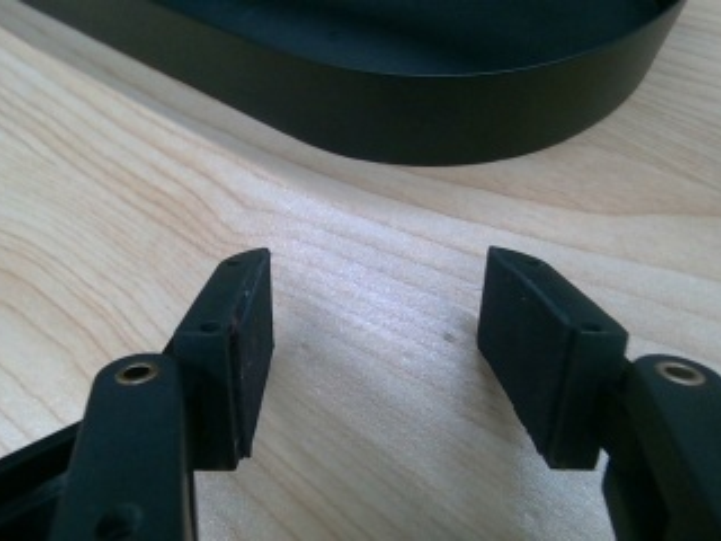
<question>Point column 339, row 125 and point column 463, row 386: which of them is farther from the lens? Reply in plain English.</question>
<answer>Depth comparison of point column 339, row 125 and point column 463, row 386: the farther is point column 339, row 125.</answer>
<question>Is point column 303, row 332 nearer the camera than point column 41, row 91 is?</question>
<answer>Yes</answer>
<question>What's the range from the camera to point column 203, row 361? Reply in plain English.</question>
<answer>The z-distance from the camera to point column 203, row 361 is 6.7 centimetres.</answer>
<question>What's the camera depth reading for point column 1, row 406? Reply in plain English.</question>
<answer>Point column 1, row 406 has a depth from the camera of 10.6 centimetres.</answer>
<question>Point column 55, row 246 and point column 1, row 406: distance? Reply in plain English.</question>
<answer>Measured in 3D, the distance from point column 55, row 246 to point column 1, row 406 is 4.3 centimetres.</answer>
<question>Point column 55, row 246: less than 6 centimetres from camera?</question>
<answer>No</answer>
